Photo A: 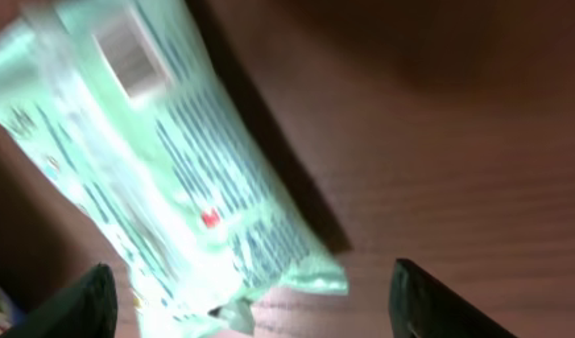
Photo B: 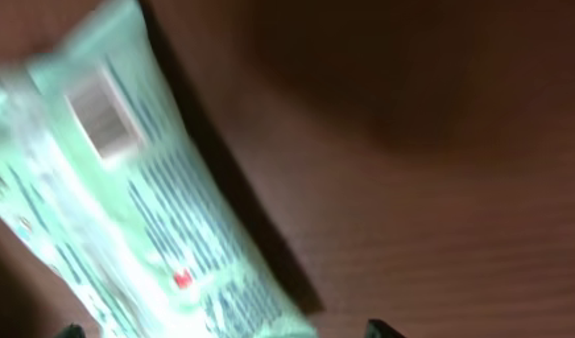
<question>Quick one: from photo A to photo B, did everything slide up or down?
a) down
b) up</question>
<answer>a</answer>
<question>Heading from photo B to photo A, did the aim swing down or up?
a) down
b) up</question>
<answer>a</answer>
